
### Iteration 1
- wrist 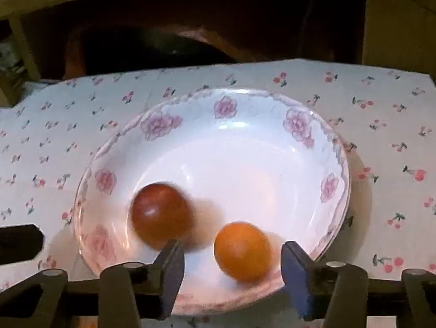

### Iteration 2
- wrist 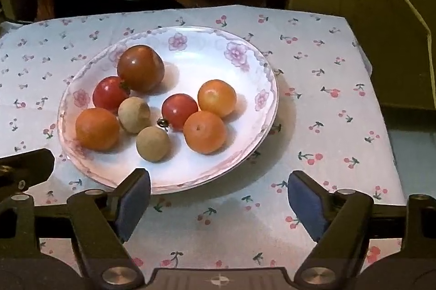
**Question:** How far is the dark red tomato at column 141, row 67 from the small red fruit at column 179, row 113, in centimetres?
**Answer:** 5.7 centimetres

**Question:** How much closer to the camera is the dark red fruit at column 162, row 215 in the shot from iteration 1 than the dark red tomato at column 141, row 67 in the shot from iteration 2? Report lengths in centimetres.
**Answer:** 6.6 centimetres

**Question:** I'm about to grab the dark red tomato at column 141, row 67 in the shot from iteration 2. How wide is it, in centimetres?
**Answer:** 3.6 centimetres

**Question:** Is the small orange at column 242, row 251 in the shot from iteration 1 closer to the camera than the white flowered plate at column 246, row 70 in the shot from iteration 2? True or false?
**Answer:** True

